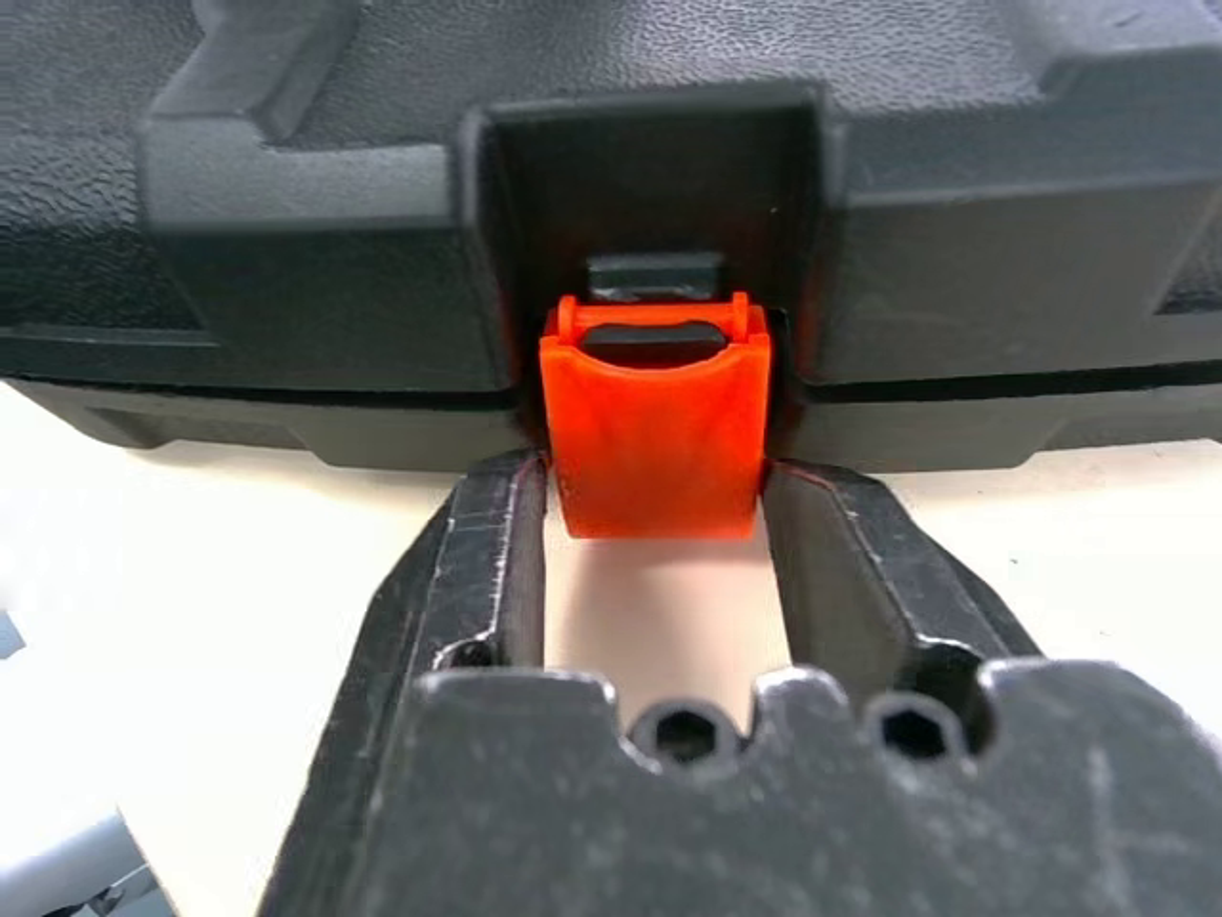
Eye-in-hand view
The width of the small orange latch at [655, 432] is 1.0 inches.
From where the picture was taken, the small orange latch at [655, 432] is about 3.5 inches away.
